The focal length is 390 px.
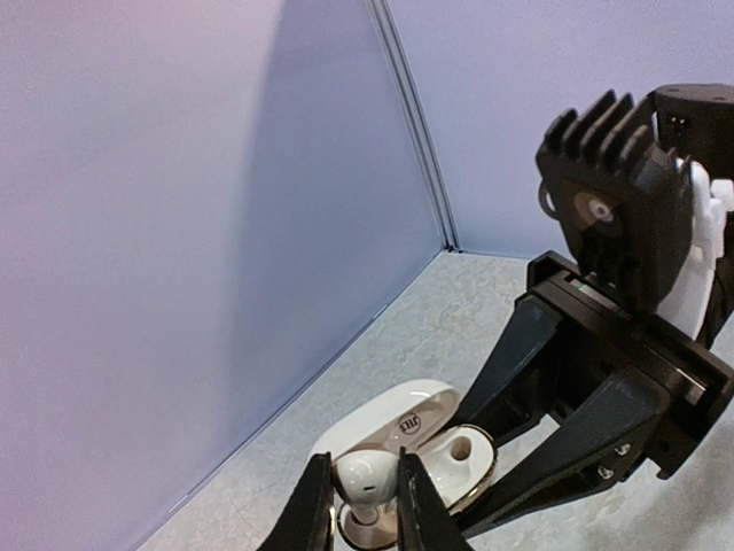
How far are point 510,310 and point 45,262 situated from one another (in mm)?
703

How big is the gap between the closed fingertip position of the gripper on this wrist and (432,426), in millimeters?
30

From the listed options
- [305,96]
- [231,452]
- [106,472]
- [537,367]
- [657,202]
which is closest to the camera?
[657,202]

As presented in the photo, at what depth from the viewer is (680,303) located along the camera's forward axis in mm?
103

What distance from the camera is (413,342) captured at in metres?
0.663

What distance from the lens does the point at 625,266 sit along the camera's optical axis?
9.5 centimetres

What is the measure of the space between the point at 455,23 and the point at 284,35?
32.5 centimetres

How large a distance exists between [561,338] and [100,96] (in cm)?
53.5

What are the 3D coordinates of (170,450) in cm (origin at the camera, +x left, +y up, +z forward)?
(29.1, -27.2, 49.6)

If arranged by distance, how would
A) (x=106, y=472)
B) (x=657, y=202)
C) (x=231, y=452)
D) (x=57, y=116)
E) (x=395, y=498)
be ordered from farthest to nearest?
(x=231, y=452) → (x=106, y=472) → (x=57, y=116) → (x=395, y=498) → (x=657, y=202)

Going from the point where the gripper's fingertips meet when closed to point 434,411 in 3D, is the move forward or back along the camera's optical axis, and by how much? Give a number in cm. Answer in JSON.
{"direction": "forward", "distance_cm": 1.9}

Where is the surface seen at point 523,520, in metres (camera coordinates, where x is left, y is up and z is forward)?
(-0.173, -0.272, 0.340)

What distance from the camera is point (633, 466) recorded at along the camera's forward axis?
0.117m

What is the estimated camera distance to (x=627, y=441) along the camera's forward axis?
0.317ft

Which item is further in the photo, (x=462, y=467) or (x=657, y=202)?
(x=462, y=467)

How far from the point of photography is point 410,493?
0.074 m

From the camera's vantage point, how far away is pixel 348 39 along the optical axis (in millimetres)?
660

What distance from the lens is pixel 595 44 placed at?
0.491 m

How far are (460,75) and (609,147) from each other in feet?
2.410

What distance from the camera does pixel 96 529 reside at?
401mm

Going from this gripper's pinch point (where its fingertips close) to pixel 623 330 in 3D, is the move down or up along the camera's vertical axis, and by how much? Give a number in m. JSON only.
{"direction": "up", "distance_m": 0.031}

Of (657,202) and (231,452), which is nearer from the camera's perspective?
(657,202)

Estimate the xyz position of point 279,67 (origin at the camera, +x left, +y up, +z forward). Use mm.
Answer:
(137, 328, 566)

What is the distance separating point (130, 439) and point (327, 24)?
758mm

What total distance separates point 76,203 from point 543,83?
0.749 m

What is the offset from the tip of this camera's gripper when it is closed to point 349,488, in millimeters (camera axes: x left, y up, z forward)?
(4, -1, -7)
